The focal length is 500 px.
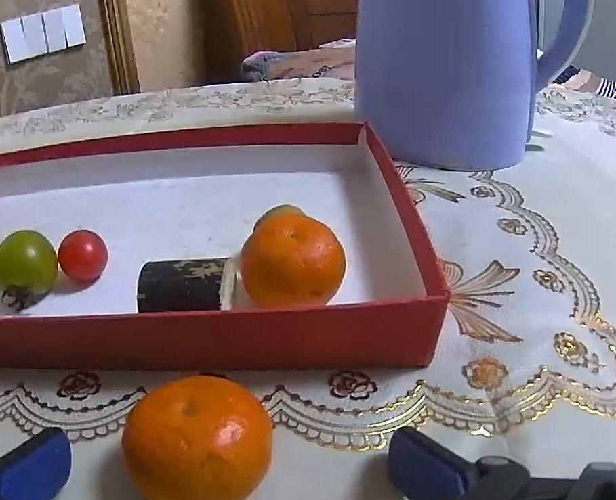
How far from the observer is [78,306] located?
0.221 metres

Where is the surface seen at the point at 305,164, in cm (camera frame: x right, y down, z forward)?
(-0.1, -5.8, 33.8)

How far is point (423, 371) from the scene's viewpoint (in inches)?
7.41

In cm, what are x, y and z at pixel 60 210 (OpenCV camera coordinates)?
(-16.3, -2.9, 30.8)

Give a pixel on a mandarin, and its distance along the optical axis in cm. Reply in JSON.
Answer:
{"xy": [196, 442], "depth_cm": 12.4}

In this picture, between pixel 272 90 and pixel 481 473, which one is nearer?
pixel 481 473

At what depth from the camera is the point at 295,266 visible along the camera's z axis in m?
0.197

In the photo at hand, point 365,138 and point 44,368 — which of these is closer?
point 44,368

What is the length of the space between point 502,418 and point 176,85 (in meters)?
1.185

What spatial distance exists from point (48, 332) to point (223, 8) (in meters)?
1.138

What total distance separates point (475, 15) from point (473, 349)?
0.248 m

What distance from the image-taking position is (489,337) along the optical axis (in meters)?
0.203

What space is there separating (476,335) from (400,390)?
0.047 m

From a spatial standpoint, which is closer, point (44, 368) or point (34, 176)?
point (44, 368)

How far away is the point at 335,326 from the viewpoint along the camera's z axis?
0.172 metres

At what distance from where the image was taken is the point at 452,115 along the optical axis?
0.353 m

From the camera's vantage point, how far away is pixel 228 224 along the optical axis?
0.921 ft

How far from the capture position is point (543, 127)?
47.3cm
